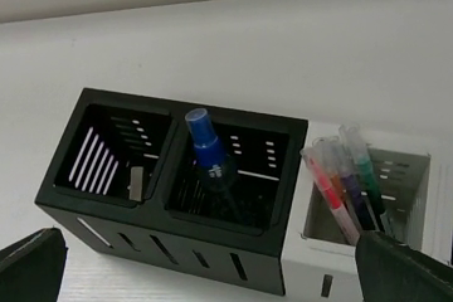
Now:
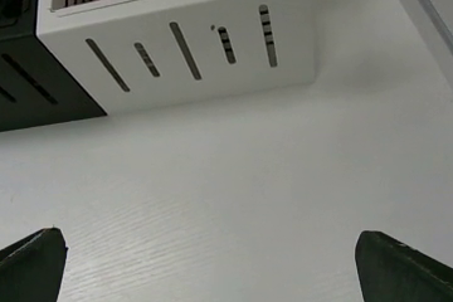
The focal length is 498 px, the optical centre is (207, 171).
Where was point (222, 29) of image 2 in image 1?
out of view
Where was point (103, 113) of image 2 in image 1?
[281, 295]
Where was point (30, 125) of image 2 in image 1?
[203, 276]
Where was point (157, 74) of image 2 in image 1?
hidden
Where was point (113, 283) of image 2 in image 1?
out of view
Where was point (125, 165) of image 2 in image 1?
out of view
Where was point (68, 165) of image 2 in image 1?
out of view
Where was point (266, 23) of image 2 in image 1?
out of view
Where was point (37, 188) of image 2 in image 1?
out of view
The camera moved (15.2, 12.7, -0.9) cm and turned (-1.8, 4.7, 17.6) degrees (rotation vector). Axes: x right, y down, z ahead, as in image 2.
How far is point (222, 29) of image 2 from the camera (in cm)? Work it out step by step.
In image 1: out of view, so can't triangulate
Estimated depth ≈ 34.4 cm
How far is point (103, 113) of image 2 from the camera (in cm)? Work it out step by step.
In image 1: (281, 295)
Lens distortion: small
Without the rotation = (281, 295) rotated by (1.8, -4.7, -17.6) degrees = (271, 256)
Disparity in x = 271 - 103 = 168 px
Pixels from centre = 271 - 207 = 64 px
Depth = (focal length · move right - pixels from centre · move ahead) / disparity = (498 · 15.2 - 64 · (-0.9)) / 168 = (7569.6 - (-57.6)) / 168 = 7627.2 / 168 = 45.4 cm
